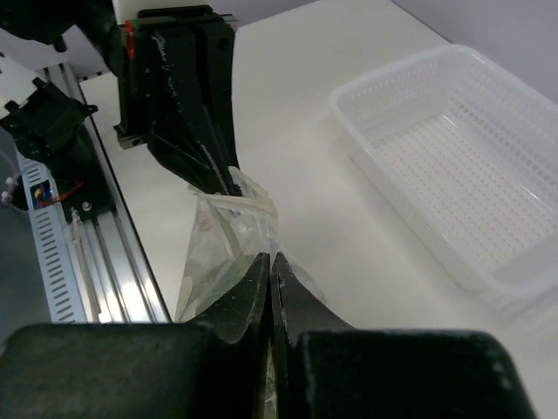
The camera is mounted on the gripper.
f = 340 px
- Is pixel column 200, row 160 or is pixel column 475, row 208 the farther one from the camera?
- Pixel column 475, row 208
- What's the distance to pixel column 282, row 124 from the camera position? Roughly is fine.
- ~59 centimeters
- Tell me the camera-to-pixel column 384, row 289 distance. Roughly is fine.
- ~43 centimeters
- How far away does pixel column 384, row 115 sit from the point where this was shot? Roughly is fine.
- ~55 centimeters
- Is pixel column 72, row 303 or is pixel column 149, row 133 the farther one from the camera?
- Pixel column 72, row 303
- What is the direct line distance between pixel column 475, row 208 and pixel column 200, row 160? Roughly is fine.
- ~42 centimeters
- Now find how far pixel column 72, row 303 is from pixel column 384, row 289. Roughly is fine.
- ~40 centimeters
